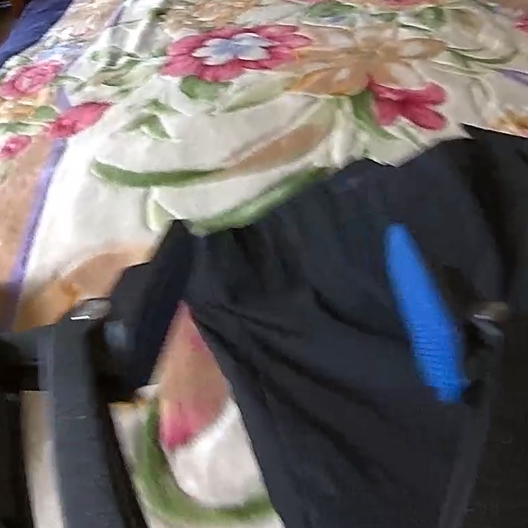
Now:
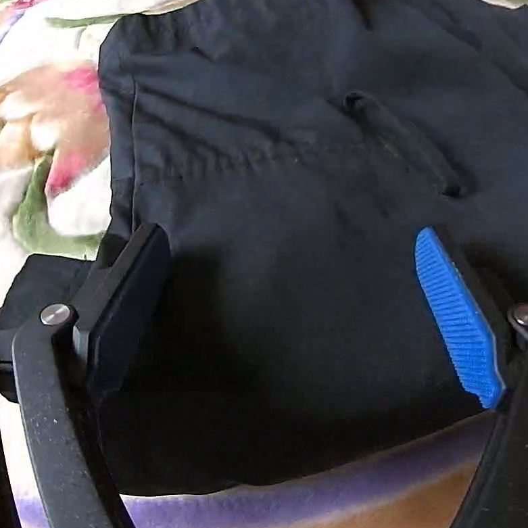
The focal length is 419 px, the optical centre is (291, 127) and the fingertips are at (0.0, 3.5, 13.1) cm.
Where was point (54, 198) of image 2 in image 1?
[177, 460]
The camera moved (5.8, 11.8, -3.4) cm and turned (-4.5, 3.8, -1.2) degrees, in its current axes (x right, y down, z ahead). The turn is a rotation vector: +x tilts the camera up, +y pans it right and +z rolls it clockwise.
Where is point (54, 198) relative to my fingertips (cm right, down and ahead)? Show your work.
In image 1: (177, 460)
Lens distortion: too large to triangulate
Depth by eye ≈ 19.9 cm
Right of the camera ≈ -12.9 cm
Down from the camera ≈ 3.8 cm
From the fingertips = (right, down, depth) - fingertips = (-12.9, 3.8, 19.9) - (0.0, 3.5, 13.1) = (-12.9, 0.3, 6.8) cm
Between the fingers? no
